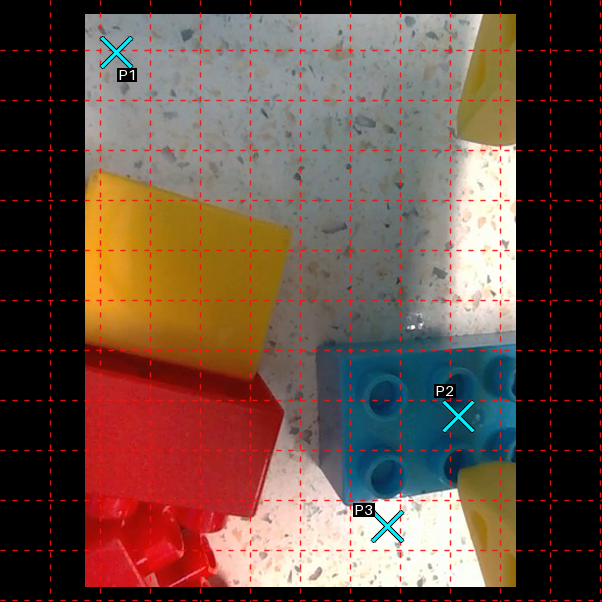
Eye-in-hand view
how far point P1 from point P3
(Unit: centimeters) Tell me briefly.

About 12.8 centimetres, straight-line.

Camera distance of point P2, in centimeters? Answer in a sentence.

That's 9.8 centimetres.

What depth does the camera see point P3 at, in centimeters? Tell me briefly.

About 11.5 centimetres.

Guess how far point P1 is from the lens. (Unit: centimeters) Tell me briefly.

About 9.6 centimetres.

